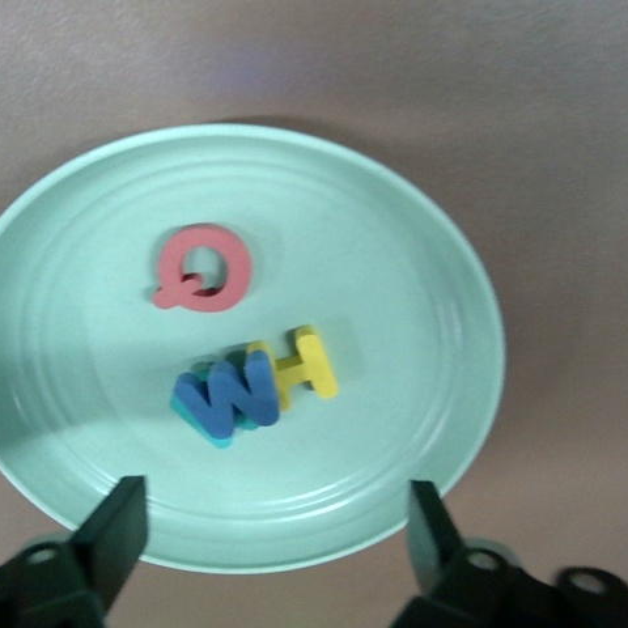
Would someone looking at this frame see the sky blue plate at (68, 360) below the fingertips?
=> no
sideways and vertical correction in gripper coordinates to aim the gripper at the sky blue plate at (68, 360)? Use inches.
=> left 3.4 in, up 1.7 in
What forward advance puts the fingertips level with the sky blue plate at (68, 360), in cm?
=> 4.1 cm
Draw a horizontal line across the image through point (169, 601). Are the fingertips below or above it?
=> above
